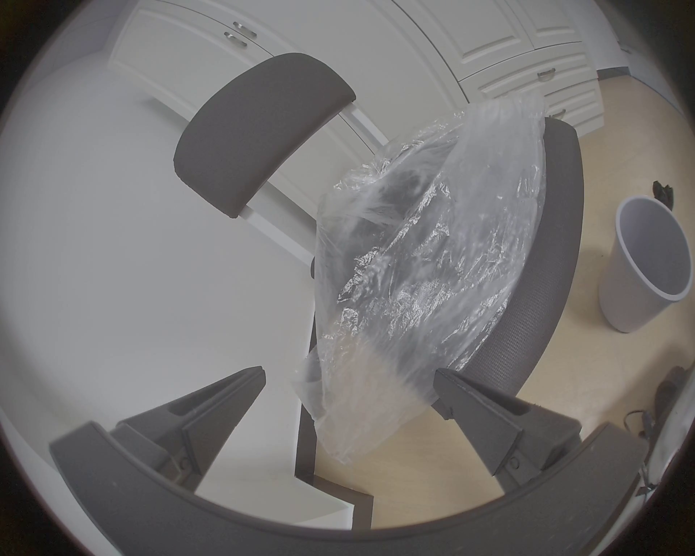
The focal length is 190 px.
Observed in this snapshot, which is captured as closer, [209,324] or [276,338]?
[209,324]

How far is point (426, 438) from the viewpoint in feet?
1.279

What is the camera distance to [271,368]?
63.4 centimetres

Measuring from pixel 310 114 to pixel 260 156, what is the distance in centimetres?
13.4

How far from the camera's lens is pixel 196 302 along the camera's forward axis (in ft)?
1.714

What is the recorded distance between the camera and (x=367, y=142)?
581 mm

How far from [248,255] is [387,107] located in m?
0.784

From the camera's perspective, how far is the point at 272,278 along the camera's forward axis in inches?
31.93

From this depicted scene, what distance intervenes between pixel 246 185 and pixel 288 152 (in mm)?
102

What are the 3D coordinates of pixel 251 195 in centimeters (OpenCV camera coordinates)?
(-17.5, -15.3, 30.4)

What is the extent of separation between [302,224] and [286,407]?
2.885 feet

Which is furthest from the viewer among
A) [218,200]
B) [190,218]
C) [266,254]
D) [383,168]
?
[266,254]

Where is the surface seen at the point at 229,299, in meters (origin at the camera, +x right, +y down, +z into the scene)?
(-0.432, 0.078, 0.621)

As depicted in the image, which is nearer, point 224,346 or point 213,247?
point 224,346

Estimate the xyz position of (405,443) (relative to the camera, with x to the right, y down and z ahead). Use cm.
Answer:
(17.0, 47.5, 41.8)

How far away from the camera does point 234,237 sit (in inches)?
28.66

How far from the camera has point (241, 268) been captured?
27.83 inches

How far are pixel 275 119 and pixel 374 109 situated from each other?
16.29 inches

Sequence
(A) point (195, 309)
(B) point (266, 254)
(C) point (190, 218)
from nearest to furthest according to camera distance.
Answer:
(A) point (195, 309), (C) point (190, 218), (B) point (266, 254)

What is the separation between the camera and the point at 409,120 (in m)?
0.506

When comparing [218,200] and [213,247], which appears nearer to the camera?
[218,200]

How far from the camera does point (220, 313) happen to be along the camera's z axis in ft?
1.893

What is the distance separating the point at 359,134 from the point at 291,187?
0.355 meters
